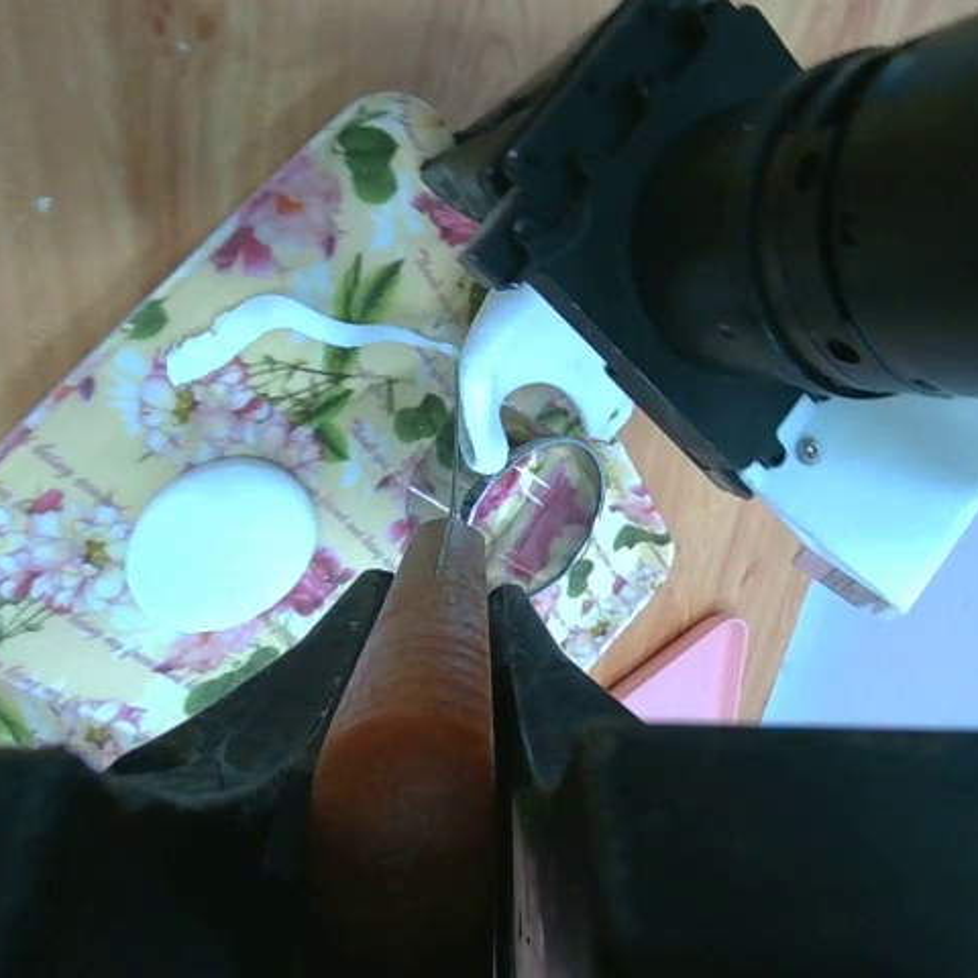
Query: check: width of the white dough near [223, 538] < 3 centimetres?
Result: no
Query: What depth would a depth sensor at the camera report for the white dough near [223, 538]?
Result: 27.3 centimetres
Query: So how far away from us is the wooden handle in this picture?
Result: 8.3 centimetres
